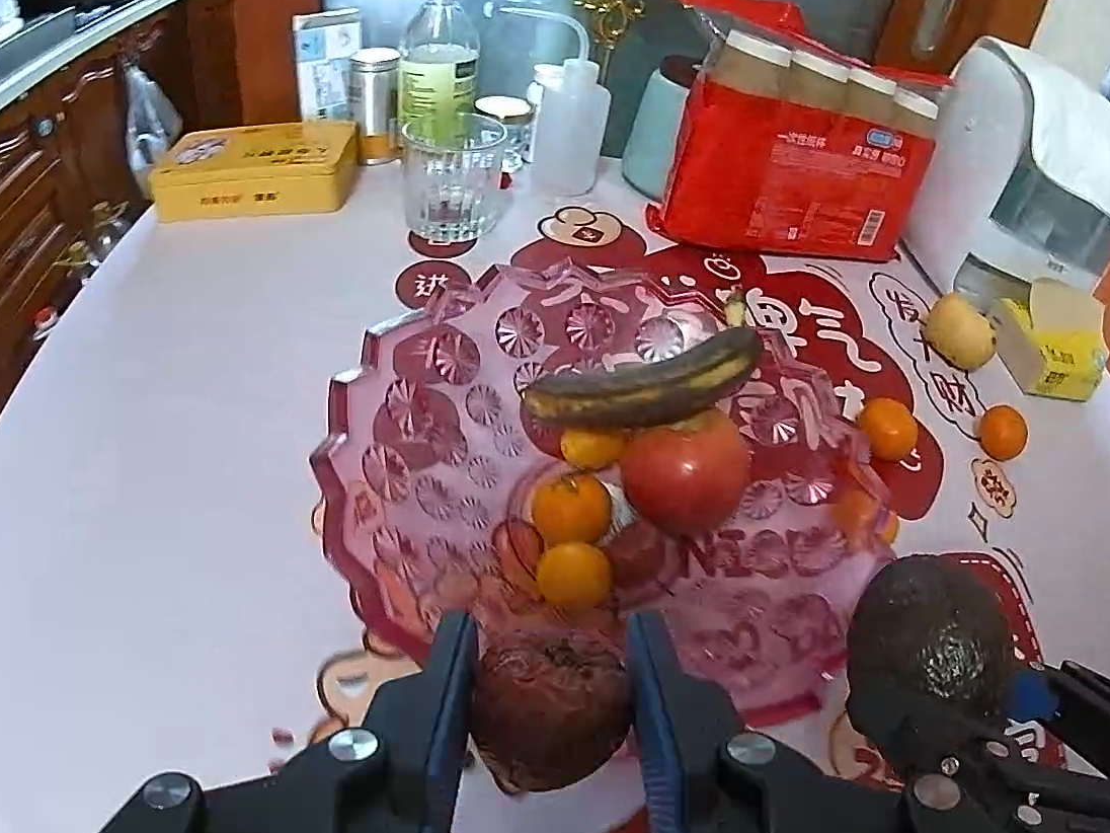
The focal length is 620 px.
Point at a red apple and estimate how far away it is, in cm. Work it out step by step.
Location: (688, 474)
Opposite edges: (626, 497), (751, 456)
Apparent span = √((751 - 626)² + (497 - 456)²) = 132 px
Real span ≈ 6.6 cm
Distance from the camera = focal length · real span / apparent span = 620 · 6.6 / 132 = 31.0 cm
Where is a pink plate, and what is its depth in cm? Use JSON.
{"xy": [429, 465], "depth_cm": 30.8}
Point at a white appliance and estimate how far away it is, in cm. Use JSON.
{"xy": [1037, 181], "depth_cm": 41.0}
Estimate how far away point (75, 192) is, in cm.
109.5
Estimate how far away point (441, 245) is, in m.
0.467
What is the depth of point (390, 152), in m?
0.538
